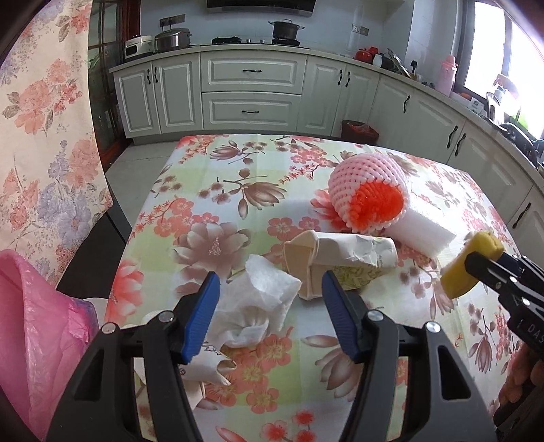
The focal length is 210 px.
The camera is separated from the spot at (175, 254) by 0.194 m.
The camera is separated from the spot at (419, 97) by 0.825 m.
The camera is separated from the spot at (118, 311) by 0.146 m.
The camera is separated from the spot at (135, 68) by 0.993 m.
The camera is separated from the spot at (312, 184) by 0.281 m.
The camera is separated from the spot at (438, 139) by 0.756 m.
